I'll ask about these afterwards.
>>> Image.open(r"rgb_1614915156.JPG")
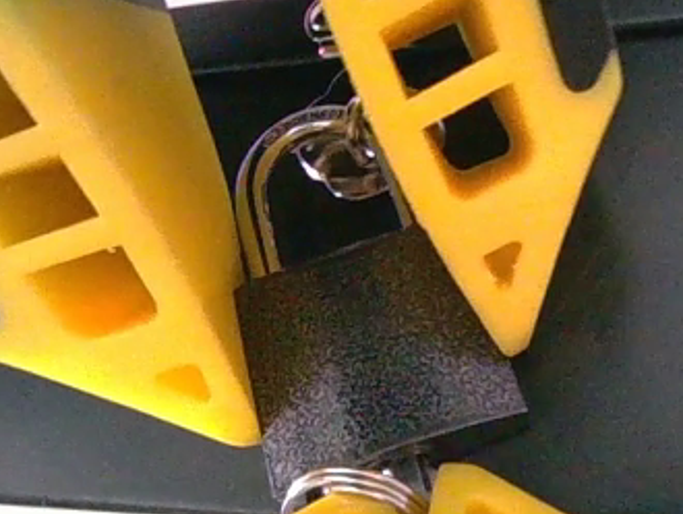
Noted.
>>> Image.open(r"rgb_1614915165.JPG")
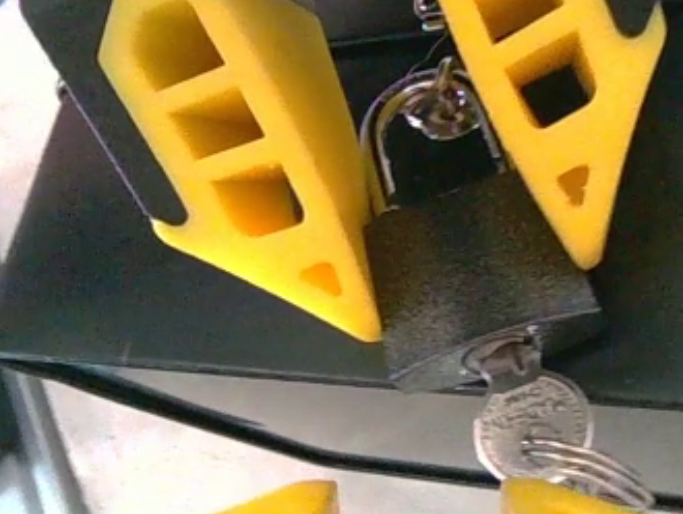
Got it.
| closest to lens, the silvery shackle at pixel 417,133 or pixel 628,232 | pixel 628,232 |
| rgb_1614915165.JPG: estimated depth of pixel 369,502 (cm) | 31.9 |
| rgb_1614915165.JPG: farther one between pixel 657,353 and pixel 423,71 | pixel 423,71 |
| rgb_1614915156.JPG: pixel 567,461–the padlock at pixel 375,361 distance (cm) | 2.8 |
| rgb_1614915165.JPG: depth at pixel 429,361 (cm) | 11.2 |
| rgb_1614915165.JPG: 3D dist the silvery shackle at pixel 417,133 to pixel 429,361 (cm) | 4.9 |
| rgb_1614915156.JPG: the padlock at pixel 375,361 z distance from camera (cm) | 9.8 |
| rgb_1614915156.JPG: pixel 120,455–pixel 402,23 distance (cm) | 8.3 |
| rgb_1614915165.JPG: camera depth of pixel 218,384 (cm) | 16.5 |
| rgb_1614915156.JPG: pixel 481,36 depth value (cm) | 8.1 |
